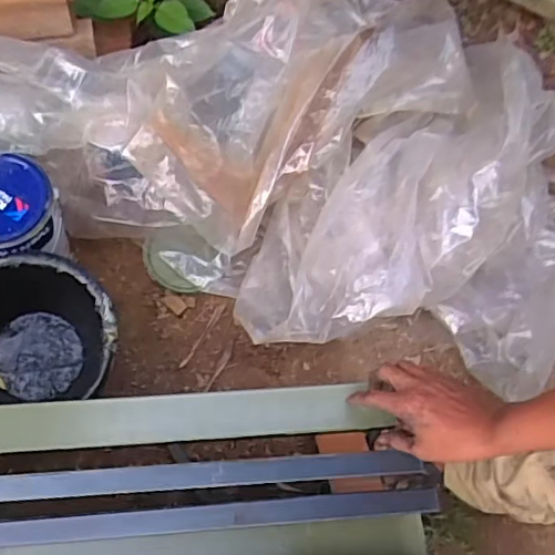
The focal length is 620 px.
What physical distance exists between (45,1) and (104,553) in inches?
32.37

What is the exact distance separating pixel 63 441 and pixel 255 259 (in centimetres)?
51.6

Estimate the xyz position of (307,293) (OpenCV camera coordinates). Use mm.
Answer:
(44, 25, 983)

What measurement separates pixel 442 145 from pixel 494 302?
286 millimetres

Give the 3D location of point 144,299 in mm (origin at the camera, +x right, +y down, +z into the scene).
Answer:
(-239, 40, 1094)

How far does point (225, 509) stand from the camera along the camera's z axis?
0.69 metres

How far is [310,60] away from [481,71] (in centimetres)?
40.0

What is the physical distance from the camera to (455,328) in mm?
1095

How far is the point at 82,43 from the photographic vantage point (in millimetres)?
1032

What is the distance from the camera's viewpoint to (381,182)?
3.408 ft

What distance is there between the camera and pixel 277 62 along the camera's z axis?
993 millimetres

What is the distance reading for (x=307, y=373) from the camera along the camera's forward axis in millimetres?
1095

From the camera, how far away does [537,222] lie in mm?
1203

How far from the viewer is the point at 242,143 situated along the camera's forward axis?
97.4 centimetres

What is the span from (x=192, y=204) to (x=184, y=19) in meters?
0.32

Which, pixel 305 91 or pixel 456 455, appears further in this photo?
pixel 305 91

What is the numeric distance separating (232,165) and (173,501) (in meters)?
0.53

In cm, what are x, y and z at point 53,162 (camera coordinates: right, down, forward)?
(-39.7, -20.4, 107.6)

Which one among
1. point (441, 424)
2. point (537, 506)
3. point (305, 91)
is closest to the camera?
point (441, 424)

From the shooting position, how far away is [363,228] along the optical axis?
1.03 meters

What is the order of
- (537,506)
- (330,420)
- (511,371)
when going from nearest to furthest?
(330,420) < (537,506) < (511,371)

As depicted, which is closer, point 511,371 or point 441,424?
point 441,424

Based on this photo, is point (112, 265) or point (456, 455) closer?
point (456, 455)
